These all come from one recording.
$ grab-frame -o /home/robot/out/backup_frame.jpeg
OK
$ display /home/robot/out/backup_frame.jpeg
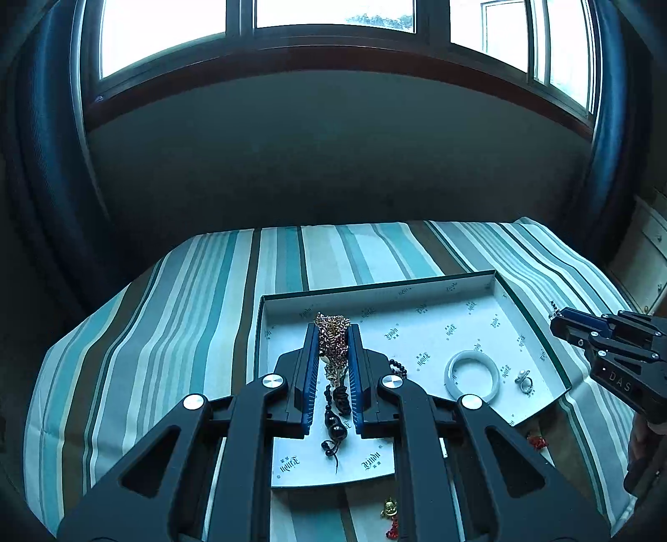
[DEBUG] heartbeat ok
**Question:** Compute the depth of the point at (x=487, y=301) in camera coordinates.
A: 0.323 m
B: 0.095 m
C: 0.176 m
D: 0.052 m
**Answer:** A

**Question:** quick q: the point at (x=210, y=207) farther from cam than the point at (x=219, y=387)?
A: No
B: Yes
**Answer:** B

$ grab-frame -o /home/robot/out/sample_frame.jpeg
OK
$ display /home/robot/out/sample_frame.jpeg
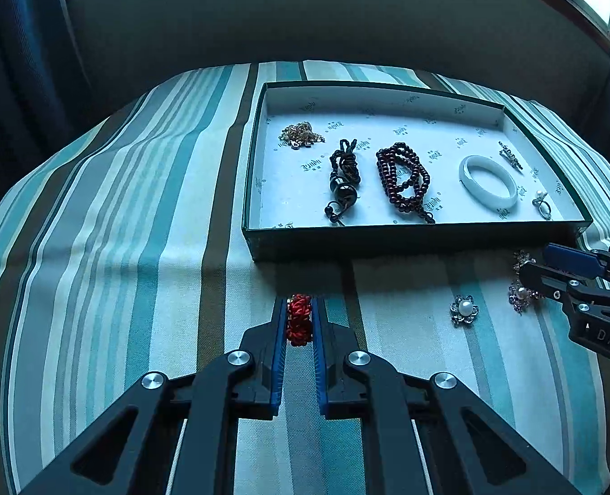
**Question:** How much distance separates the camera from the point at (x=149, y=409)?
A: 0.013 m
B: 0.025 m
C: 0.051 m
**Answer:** C

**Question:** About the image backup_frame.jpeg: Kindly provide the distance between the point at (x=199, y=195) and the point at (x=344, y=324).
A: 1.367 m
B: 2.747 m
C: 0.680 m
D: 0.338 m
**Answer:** C

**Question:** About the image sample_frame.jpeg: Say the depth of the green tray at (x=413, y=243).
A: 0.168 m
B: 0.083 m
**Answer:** A

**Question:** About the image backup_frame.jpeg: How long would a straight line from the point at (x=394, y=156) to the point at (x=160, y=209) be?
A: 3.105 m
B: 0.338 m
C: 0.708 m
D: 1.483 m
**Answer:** C

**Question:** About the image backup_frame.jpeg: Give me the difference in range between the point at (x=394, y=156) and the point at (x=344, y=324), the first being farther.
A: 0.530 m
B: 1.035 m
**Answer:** A

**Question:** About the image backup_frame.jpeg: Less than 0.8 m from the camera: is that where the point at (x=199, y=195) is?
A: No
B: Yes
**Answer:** B

